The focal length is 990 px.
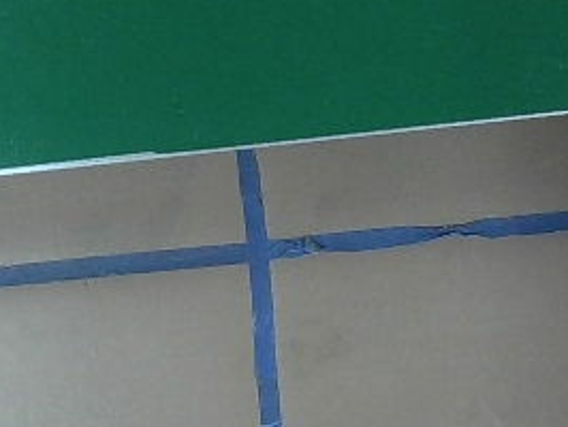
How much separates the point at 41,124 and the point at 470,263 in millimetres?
215

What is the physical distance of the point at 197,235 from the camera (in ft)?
1.526

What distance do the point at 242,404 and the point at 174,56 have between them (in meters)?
0.176

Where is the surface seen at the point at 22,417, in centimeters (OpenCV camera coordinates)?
(-12.5, 9.7, 46.1)

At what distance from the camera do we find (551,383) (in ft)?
1.590

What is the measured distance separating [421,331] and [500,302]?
0.040m

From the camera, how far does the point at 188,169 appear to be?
18.23 inches

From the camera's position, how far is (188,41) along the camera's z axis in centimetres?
38.9

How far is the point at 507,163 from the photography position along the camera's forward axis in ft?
1.565

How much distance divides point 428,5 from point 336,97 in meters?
0.051

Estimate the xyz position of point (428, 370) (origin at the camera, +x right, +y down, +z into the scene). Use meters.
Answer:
(0.069, 0.076, 0.479)

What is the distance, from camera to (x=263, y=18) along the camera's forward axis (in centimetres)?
39.1

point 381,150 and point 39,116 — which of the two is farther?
point 381,150

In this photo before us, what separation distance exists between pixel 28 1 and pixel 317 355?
21.1 cm

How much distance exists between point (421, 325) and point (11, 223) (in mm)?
201

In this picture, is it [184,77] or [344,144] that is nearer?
[184,77]

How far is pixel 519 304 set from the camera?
48.1 cm

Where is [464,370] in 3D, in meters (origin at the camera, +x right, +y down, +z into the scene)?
(0.086, 0.076, 0.480)

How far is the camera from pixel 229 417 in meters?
0.471

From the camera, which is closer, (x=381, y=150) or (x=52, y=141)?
(x=52, y=141)

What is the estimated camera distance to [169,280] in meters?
0.465
